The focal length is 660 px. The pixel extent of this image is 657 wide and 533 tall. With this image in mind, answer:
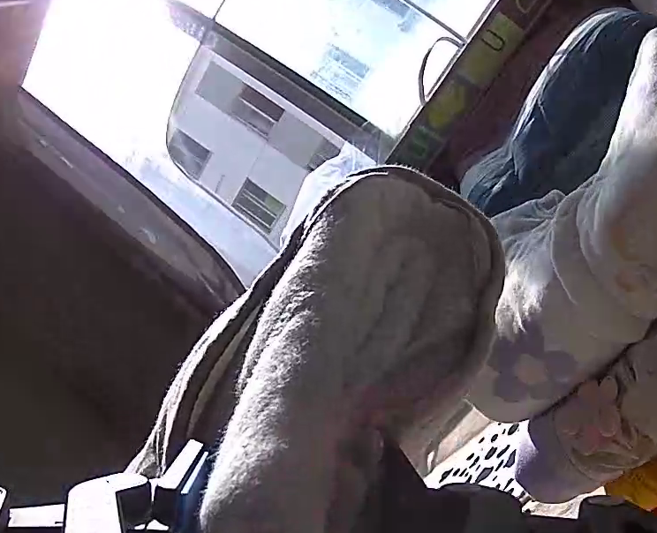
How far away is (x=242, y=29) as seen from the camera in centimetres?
186.3

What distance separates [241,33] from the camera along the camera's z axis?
6.130 feet

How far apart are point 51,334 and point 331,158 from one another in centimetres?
130.6

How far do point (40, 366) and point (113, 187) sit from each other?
95.2cm

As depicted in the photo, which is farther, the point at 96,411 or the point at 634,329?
the point at 96,411

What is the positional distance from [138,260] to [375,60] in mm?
916

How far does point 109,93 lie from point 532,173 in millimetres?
1497

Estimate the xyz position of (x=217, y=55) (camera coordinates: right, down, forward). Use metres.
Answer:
(-0.329, -0.643, 1.905)

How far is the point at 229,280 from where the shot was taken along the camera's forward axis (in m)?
1.95

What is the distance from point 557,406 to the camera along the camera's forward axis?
0.34 metres

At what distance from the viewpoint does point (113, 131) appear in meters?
2.11

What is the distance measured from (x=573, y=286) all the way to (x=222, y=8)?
1799 millimetres

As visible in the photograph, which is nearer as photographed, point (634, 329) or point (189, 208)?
point (634, 329)

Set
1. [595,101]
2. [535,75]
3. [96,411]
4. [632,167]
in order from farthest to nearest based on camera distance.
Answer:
1. [96,411]
2. [535,75]
3. [595,101]
4. [632,167]

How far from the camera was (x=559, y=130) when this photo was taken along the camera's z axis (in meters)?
1.14

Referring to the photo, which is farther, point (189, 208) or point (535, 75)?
point (189, 208)

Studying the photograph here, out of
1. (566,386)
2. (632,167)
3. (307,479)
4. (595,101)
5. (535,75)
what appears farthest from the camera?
(535,75)

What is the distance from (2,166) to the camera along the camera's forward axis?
2149 millimetres

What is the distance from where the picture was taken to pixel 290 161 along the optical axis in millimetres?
1941

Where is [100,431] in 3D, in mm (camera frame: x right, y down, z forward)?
(-894, 642, 2418)

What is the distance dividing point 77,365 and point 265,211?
3.316 feet

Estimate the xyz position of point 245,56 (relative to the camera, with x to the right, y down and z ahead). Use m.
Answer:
(-0.242, -0.625, 1.878)

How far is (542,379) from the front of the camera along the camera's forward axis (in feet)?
1.09
